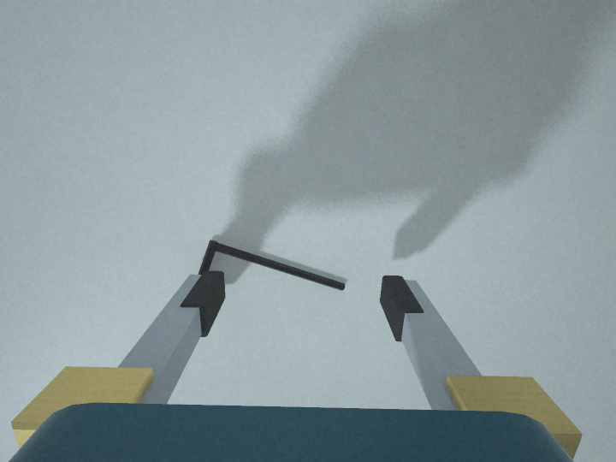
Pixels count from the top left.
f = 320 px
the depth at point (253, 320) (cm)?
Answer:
roughly 16.4 cm
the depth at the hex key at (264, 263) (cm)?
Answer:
roughly 15.6 cm
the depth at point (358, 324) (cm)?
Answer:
roughly 17.6 cm
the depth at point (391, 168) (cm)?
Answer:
roughly 16.3 cm
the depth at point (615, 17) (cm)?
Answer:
roughly 17.1 cm
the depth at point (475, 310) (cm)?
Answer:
roughly 18.8 cm
